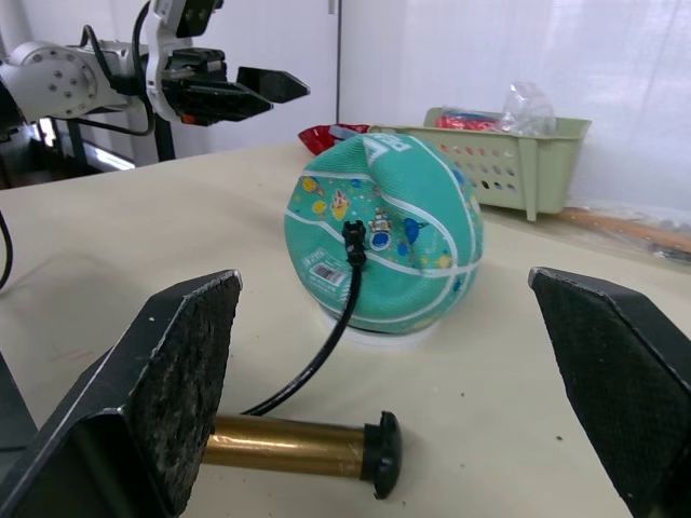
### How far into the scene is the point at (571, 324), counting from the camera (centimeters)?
The depth is 8.4 centimeters.

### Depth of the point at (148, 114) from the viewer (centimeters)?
Estimated at 38.7 centimeters.

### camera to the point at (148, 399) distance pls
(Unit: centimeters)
About 5.9 centimeters from the camera.

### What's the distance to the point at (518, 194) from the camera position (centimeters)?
The point at (518, 194) sits about 57.4 centimeters away.

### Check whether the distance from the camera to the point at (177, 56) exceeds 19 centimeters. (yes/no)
Yes

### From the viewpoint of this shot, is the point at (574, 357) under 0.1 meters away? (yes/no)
Yes

